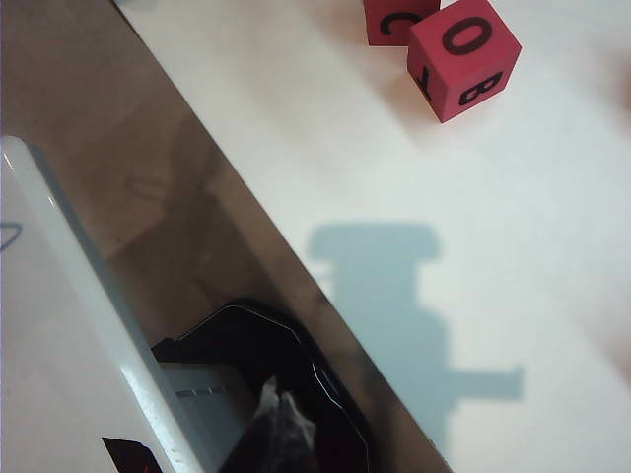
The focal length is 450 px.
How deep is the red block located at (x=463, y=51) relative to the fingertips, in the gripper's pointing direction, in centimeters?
23.8
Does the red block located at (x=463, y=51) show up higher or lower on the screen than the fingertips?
higher
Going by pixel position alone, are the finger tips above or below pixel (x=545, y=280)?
below
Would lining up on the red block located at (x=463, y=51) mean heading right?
yes
